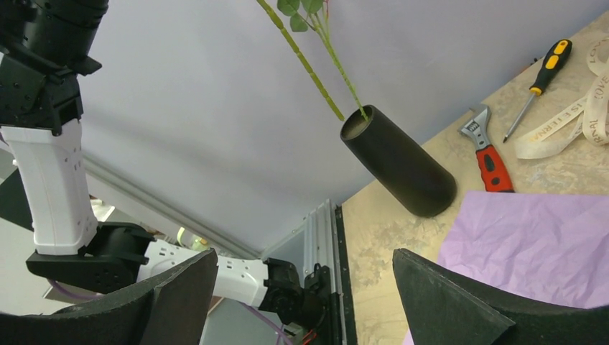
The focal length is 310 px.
Q: Relative distance to fingertips: is the paper at x=525, y=244 or the red-handled wrench at x=495, y=176 closer? Use a full sentence.
A: From the fingertips, the nearer of the paper at x=525, y=244 and the red-handled wrench at x=495, y=176 is the paper.
Q: Horizontal alignment with the green stem at x=320, y=30 requires moving which way, left or right? Use a full sentence.
A: To center on the green stem at x=320, y=30, the arm must translate right.
Q: How far in front of the tool tip does the green stem at x=320, y=30 sit along the gripper's axis, ignoring sideways offset? Use a full sentence.
A: Measured along the approach axis, the fingertips are short of the green stem at x=320, y=30 by 15 in.
